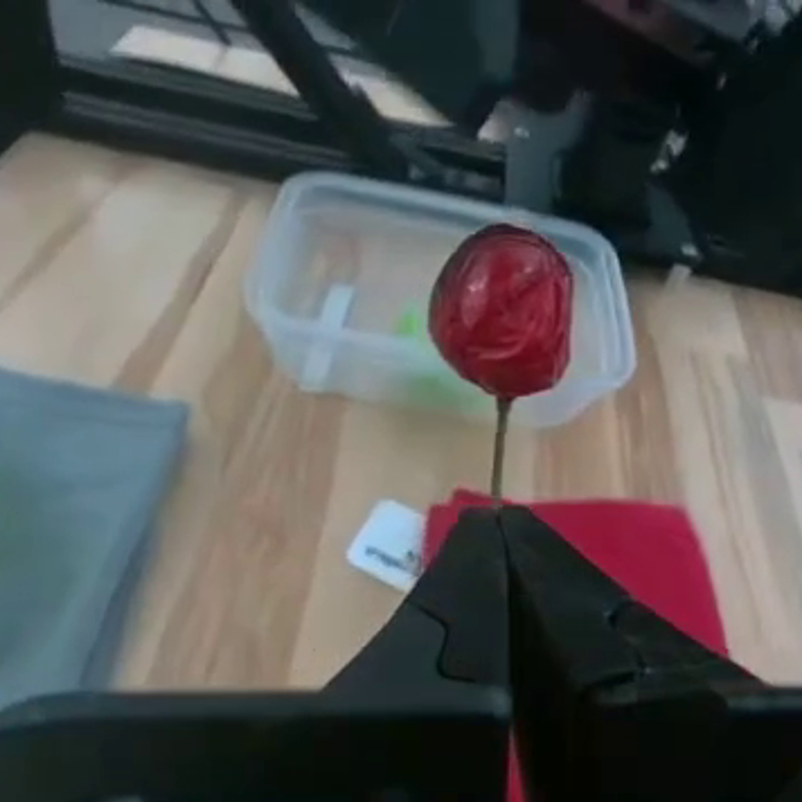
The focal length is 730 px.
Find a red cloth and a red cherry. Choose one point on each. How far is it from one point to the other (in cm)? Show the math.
Red cloth: pixel (634, 537), depth ≈ 30.3 cm
Red cherry: pixel (498, 318), depth ≈ 9.7 cm
Difference in the image plane ≈ 10.1 cm
Depth difference = 30.3 - 9.7 = 20.6 cm
Straight-line distance = sqrt(difference in the image plane^2 + depth difference^2) = sqrt(10.1^2 + 20.6^2) = 22.9 cm
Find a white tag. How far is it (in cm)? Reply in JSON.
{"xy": [384, 553], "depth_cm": 29.3}
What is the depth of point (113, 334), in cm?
34.7
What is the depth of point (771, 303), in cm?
47.5
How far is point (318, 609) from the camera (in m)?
0.272
